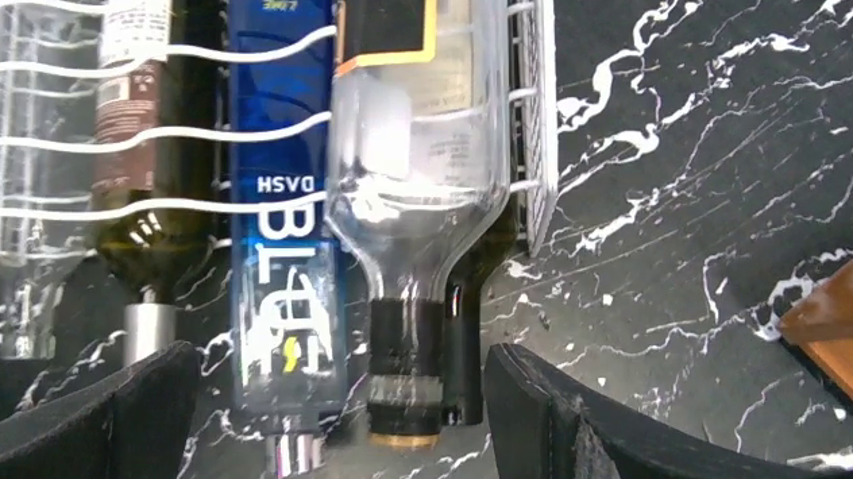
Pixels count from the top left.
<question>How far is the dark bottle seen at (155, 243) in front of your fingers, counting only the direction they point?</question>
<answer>16.0 cm in the pointing direction.</answer>
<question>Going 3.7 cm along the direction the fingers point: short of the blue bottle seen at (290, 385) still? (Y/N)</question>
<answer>Y</answer>
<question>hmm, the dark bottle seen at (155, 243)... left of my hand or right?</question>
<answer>Left, I think.</answer>
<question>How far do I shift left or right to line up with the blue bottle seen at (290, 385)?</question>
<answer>Estimate: 3.5 cm to the left.</answer>
